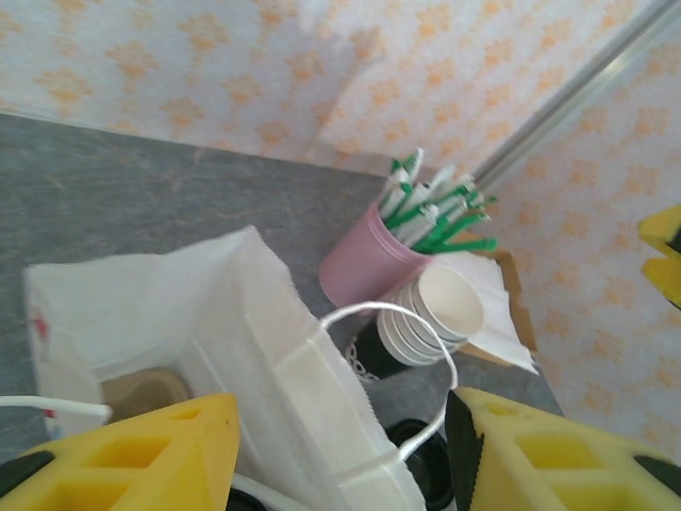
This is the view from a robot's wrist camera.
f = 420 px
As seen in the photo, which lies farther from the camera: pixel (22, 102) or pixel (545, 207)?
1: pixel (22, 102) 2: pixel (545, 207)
2: pixel (545, 207)
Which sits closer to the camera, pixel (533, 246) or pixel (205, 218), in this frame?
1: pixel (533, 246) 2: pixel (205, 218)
2: pixel (205, 218)
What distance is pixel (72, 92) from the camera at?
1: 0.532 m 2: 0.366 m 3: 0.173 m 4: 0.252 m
1: 0.532 m
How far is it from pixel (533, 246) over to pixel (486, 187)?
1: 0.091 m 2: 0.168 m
2: 0.168 m
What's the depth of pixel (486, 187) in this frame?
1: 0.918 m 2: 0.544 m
1: 0.918 m
